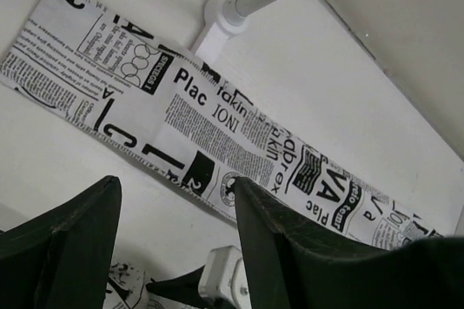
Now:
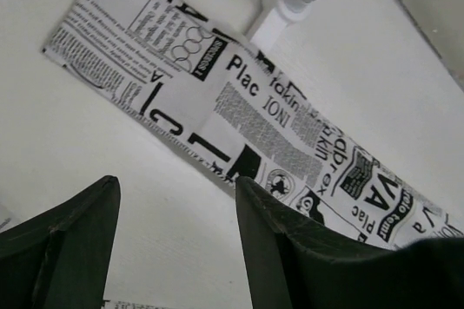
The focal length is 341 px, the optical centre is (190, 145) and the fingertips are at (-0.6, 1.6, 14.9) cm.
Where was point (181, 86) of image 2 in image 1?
[132, 101]
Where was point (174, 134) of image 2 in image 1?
[128, 146]
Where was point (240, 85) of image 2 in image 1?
[188, 96]
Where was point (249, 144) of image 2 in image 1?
[202, 150]
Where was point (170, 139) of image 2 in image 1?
[125, 151]
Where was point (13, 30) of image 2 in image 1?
out of view
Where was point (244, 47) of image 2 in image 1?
[189, 60]
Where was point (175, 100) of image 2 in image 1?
[127, 114]
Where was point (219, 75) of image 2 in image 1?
[167, 88]
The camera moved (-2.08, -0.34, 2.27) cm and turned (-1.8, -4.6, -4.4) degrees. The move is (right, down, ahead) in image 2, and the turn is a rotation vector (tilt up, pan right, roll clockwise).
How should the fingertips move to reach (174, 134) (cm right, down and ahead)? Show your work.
In image 1: (128, 146)
Lens distortion: small
Corrected for the turn = (128, 146) rotated by (1.8, 4.6, 4.4) degrees = (156, 132)
Shift in x = 156 − 174 = -18 px
Pixels from centre = 156 − 190 = -34 px
Depth = (focal length × move right − pixels from centre × move ahead) ÷ shift = (341 × (-2.08) − (-34) × 2.27) ÷ (-18) = (-709.28 − (-77.18)) ÷ (-18) = -632.1 ÷ (-18) = 35.1 cm
Right of the camera = (x − centre x) × depth ÷ focal length = (174 − 190) × 35.1 ÷ 341 = -1.6 cm
Down from the camera = (y − centre y) × depth ÷ focal length = (134 − 145) × 35.1 ÷ 341 = -1.1 cm
Offset = (right, down, depth) − fingertips = (-1.6, -1.1, 35.1) − (-0.6, 1.6, 14.9) = (-1.0, -2.7, 20.2) cm
Between the fingers? no
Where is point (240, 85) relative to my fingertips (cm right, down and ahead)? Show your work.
In image 1: (188, 96)
Lens distortion: small
Corrected for the turn = (188, 96) rotated by (1.8, 4.6, 4.4) degrees = (220, 86)
Shift in x = 220 − 240 = -20 px
Pixels from centre = 220 − 190 = 30 px
Depth = (focal length × move right − pixels from centre × move ahead) ÷ shift = (341 × (-2.08) − 30 × 2.27) ÷ (-20) = (-709.28 − 68.1) ÷ (-20) = -777.38 ÷ (-20) = 38.9 cm
Right of the camera = (x − centre x) × depth ÷ focal length = (240 − 190) × 38.9 ÷ 341 = 5.7 cm
Down from the camera = (y − centre y) × depth ÷ focal length = (85 − 145) × 38.9 ÷ 341 = -6.8 cm
Offset = (right, down, depth) − fingertips = (5.7, -6.8, 38.9) − (-0.6, 1.6, 14.9) = (6.3, -8.4, 24.0) cm
Between the fingers? no
